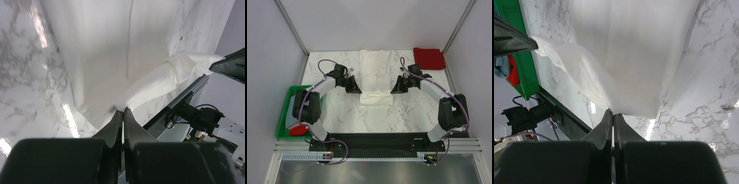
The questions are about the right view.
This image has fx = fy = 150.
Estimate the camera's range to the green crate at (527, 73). Roughly 0.53 metres from the viewpoint.
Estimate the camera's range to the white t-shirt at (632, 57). Roughly 0.24 metres from the viewpoint.
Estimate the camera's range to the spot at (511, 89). Roughly 0.75 metres from the viewpoint.
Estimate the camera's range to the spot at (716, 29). Roughly 0.15 metres from the viewpoint.
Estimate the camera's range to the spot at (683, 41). Roughly 0.18 metres from the viewpoint.
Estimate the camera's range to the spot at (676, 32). Roughly 0.18 metres from the viewpoint.
